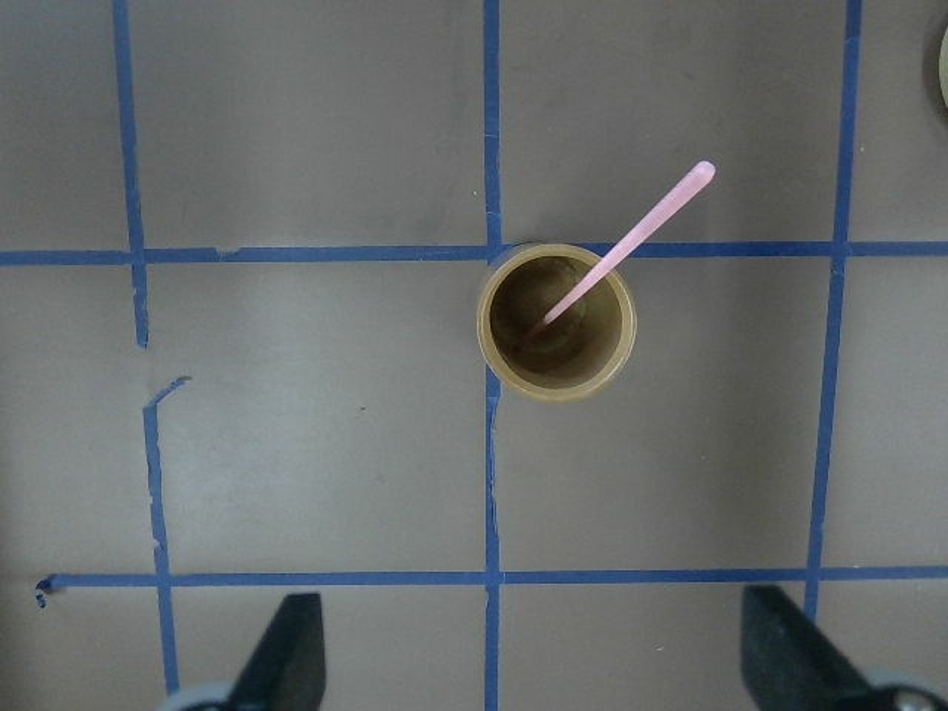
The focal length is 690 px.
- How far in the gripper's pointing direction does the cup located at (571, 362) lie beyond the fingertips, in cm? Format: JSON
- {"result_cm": 27.2}
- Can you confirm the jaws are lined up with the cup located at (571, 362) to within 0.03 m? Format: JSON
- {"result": false}
